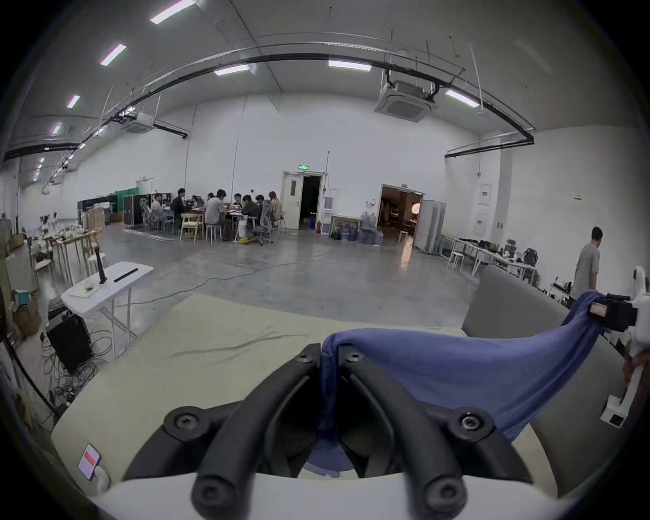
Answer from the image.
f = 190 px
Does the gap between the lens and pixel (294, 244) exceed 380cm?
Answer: Yes
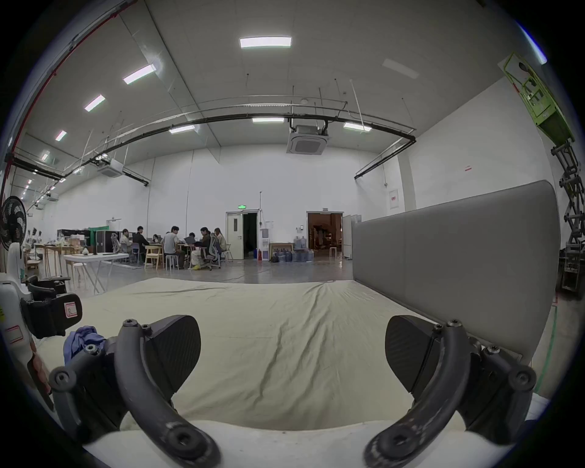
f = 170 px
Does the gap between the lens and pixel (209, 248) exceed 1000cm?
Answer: No
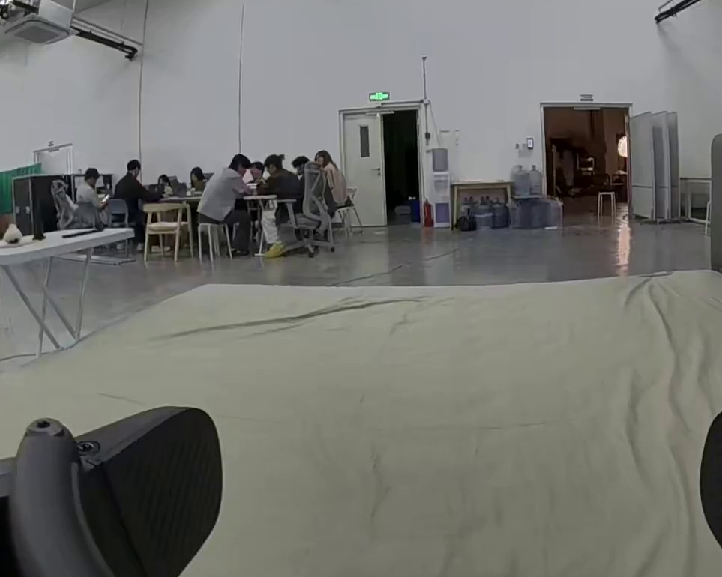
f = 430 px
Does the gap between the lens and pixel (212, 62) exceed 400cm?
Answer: Yes
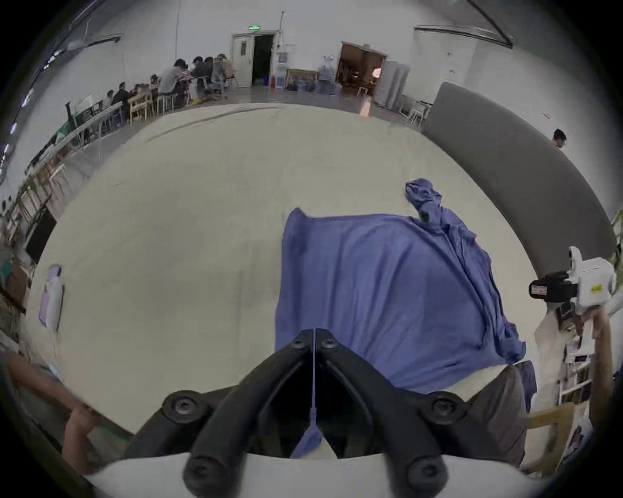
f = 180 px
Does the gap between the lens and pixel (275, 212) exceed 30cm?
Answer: Yes
